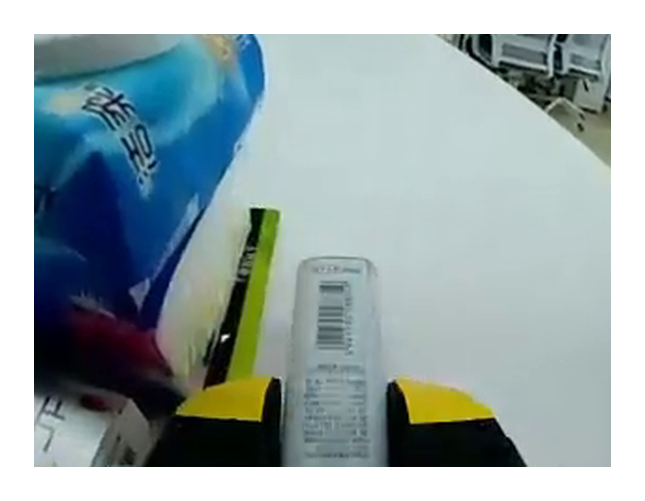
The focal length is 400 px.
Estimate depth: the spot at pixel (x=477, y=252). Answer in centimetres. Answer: That's 20.7 centimetres.
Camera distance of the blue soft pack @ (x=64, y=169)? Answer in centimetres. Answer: 5.6 centimetres, roughly.
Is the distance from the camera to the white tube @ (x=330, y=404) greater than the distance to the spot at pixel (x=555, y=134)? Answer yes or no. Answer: no
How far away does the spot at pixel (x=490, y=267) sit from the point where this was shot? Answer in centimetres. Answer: The camera is 19.8 centimetres from the spot at pixel (x=490, y=267).
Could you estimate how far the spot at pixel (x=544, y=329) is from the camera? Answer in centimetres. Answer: The depth is 16.6 centimetres.
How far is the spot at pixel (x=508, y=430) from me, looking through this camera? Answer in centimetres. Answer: Maybe 12.8 centimetres.
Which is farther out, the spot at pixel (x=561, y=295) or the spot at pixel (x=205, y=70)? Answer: The spot at pixel (x=561, y=295), I'd say.
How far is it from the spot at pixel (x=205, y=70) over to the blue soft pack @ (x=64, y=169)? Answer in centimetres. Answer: Estimated: 5.1 centimetres.
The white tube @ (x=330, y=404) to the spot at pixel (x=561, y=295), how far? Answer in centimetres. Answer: They're about 15.0 centimetres apart.
